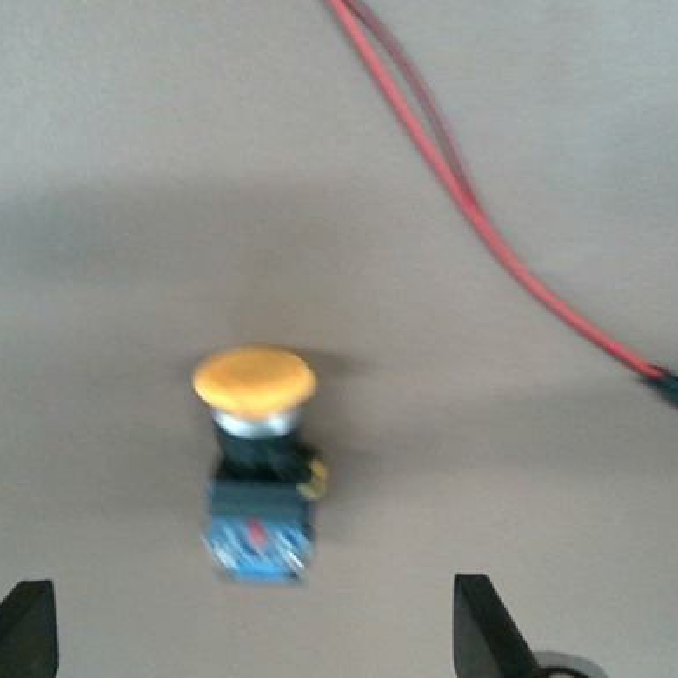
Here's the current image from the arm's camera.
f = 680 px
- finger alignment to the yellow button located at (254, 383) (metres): 0.00 to the left; 0.04 up
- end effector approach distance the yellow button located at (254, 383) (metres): 0.06
